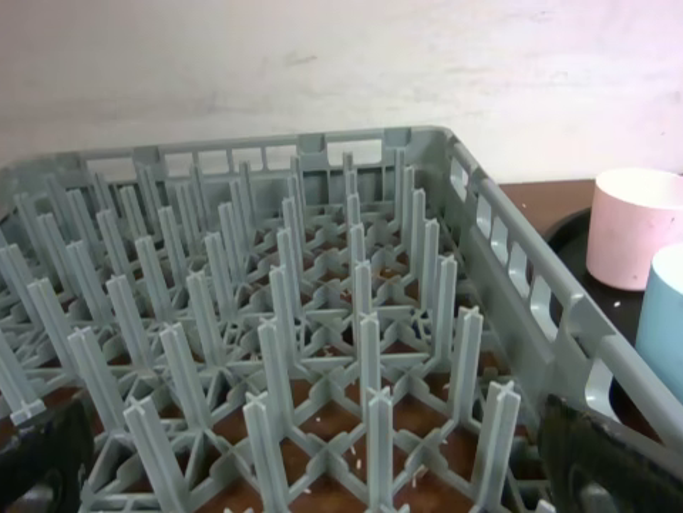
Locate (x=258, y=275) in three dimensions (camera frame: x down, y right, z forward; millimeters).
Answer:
(18, -78, 427)

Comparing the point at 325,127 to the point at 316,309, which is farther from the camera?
the point at 325,127

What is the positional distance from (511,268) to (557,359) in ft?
0.250

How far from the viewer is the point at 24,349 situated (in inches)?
13.44

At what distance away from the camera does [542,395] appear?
10.79 inches

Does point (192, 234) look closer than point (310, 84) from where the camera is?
Yes

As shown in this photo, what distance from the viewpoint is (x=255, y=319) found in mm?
367

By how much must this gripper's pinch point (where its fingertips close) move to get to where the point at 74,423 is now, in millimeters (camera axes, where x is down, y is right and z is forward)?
(-1, -46, -8)

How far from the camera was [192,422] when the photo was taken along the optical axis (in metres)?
0.272

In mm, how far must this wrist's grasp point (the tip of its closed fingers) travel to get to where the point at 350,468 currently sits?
183

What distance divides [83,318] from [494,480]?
0.335 m

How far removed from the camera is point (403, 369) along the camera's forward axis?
1.048 feet

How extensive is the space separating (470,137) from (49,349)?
51.4cm

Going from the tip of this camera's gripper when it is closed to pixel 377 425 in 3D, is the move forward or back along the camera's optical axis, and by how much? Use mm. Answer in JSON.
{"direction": "forward", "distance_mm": 116}

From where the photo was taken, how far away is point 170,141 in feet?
1.929

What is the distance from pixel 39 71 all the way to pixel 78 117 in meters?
0.066

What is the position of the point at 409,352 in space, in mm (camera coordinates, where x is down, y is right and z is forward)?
(70, 48, 338)

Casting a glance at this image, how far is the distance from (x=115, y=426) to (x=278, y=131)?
1.348ft

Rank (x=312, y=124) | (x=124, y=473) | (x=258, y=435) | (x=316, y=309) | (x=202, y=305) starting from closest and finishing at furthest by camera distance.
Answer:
(x=258, y=435)
(x=124, y=473)
(x=202, y=305)
(x=316, y=309)
(x=312, y=124)

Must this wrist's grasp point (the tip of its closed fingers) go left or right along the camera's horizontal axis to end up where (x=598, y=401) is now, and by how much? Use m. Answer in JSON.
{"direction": "right", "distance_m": 0.127}

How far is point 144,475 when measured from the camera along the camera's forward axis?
254mm

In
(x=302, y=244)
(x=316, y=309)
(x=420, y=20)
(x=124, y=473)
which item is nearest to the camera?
(x=124, y=473)

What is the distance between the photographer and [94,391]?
261 mm

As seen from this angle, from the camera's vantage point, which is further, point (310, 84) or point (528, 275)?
point (310, 84)

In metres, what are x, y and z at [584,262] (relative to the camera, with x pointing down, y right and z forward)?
(0.006, 0.222, 0.433)

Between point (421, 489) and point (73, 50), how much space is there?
59.1 centimetres

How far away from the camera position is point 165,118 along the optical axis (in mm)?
574
